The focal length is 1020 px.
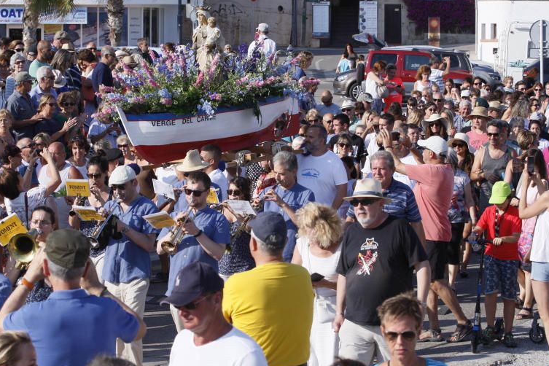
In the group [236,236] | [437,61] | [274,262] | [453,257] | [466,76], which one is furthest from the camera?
[466,76]

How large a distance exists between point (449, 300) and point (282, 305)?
411 centimetres

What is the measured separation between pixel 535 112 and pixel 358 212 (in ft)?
35.2

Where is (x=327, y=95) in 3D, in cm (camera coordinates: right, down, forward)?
(82, -135, 1574)

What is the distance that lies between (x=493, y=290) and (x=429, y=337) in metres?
0.75

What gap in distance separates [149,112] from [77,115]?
290 centimetres

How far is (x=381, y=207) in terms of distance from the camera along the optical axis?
7.32m

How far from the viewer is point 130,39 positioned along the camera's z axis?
4704 centimetres

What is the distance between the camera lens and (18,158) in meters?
10.7

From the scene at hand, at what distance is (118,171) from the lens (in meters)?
8.30

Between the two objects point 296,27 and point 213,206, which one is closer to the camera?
point 213,206

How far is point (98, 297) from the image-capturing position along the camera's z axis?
5143 millimetres

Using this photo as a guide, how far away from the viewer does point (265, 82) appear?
11763mm

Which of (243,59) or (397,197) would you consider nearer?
(397,197)

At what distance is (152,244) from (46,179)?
2.39 metres

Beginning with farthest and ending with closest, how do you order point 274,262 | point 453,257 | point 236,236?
point 453,257 > point 236,236 > point 274,262

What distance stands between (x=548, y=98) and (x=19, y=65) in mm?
9593

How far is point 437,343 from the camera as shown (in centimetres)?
966

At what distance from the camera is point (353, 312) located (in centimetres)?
709

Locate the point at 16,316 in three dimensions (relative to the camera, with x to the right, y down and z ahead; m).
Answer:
(-1.28, 0.66, 5.02)

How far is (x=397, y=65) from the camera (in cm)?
2881

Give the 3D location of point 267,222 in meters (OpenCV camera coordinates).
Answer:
(-0.04, 0.23, 6.09)

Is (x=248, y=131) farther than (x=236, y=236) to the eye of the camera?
Yes
